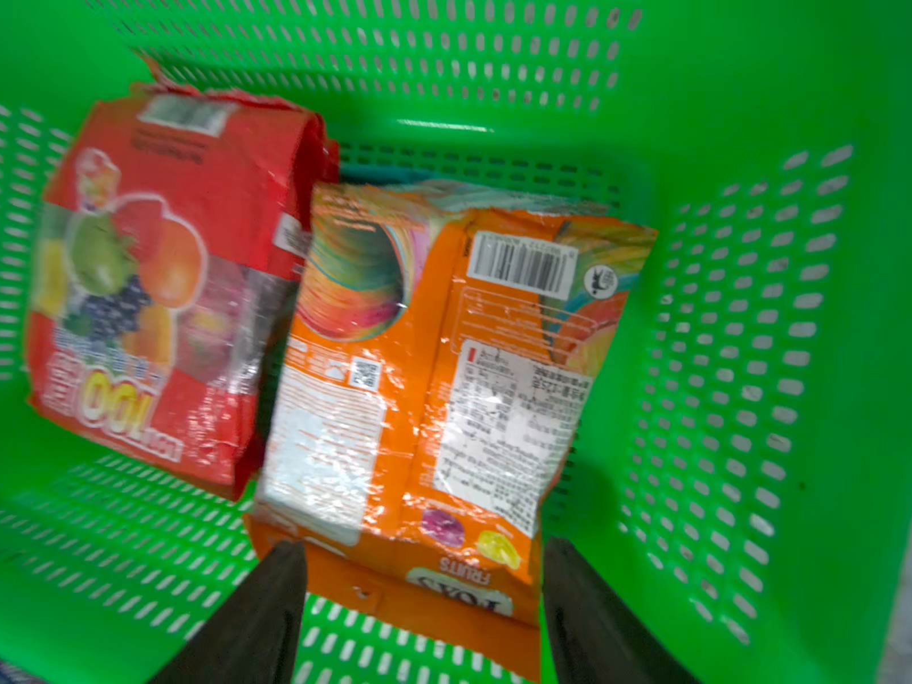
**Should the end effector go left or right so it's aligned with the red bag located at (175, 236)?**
Left

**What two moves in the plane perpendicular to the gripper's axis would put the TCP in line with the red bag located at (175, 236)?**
10.6 centimetres left; 5.2 centimetres up

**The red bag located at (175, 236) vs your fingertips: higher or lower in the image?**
Higher

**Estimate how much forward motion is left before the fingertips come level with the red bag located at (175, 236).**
10.0 centimetres

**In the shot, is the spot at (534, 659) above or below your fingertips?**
Below

